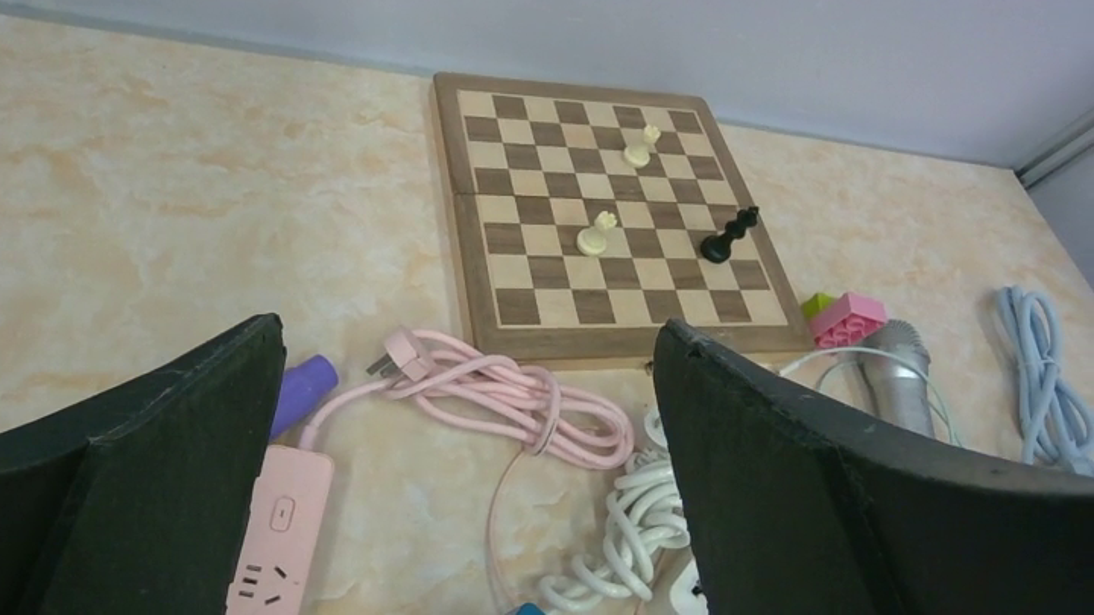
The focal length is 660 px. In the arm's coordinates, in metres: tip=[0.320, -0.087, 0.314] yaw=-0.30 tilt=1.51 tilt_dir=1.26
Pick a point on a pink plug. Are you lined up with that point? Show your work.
Pink plug: at (407, 356)
Where the gripper would land if it went straight down: (341, 581)
Offset right in the picture ~ 0.023 m
Offset up in the picture ~ 0.120 m
Picture right, in the arm's axes = (cos(yaw), sin(yaw)) = (cos(-0.30), sin(-0.30)) = (0.955, -0.296)
Picture up, in the arm's axes = (-sin(yaw), cos(yaw)) = (0.296, 0.955)
Move = offset right * picture right + offset up * picture up = 0.023 * (0.955, -0.296) + 0.120 * (0.296, 0.955) = (0.057, 0.108) m
Goal = tip + move = (0.320, -0.087) + (0.057, 0.108) = (0.377, 0.021) m
Distance to move = sqrt(0.057**2 + 0.108**2) = 0.122 m
Lined up (within 0.02 m)? 0.122 >= 0.02, so no
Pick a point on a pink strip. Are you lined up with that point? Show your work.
Pink strip: at (281, 555)
Where the gripper would land if it went straight down: (341, 581)
Offset right in the picture ~ -0.036 m
Offset up in the picture ~ 0.007 m
Picture right, in the arm's axes = (cos(yaw), sin(yaw)) = (cos(-0.30), sin(-0.30)) = (0.955, -0.296)
Picture up, in the arm's axes = (-sin(yaw), cos(yaw)) = (0.296, 0.955)
Move = offset right * picture right + offset up * picture up = -0.036 * (0.955, -0.296) + 0.007 * (0.296, 0.955) = (-0.032, 0.017) m
Goal = tip + move = (0.320, -0.087) + (-0.032, 0.017) = (0.288, -0.070) m
Distance to move = sqrt((-0.032)**2 + 0.017**2) = 0.036 m
Lined up (within 0.02 m)? 0.036 >= 0.02, so no
